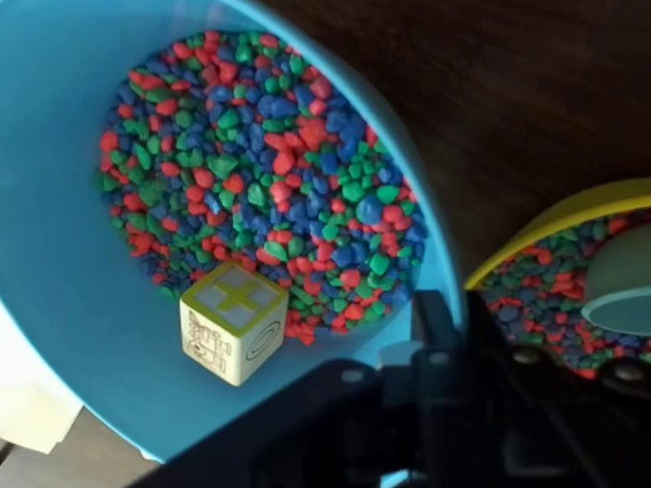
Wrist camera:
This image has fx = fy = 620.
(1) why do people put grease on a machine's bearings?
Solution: it cuts down friction and wear so the parts turn smoothly.
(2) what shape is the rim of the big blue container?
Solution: it's round.
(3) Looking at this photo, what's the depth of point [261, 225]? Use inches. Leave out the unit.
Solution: 9.5
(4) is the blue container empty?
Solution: no, it isn't
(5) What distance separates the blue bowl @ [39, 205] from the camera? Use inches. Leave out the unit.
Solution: 9.2
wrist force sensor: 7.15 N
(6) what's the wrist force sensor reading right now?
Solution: 7.15 N
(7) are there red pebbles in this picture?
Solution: yes, lots of them
